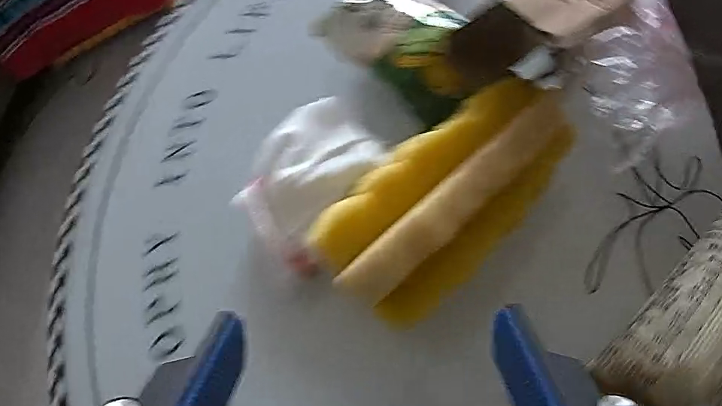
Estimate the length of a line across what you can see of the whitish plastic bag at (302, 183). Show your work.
Physical size ≈ 7.8 cm
Opposite edges: (264, 247), (346, 112)
Size in the image = √((346 - 264)² + (247 - 112)²) = 158 px
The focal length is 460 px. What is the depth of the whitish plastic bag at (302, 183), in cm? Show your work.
Distance = focal length · physical size / size in the image = 460 · 7.8 / 158 = 22.7 cm
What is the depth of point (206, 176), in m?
0.275
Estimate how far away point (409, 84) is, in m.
0.202
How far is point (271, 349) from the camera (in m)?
0.208
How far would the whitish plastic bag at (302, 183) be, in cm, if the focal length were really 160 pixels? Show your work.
Distance = focal length · physical size / size in the image = 160 · 7.8 / 158 = 7.9 cm
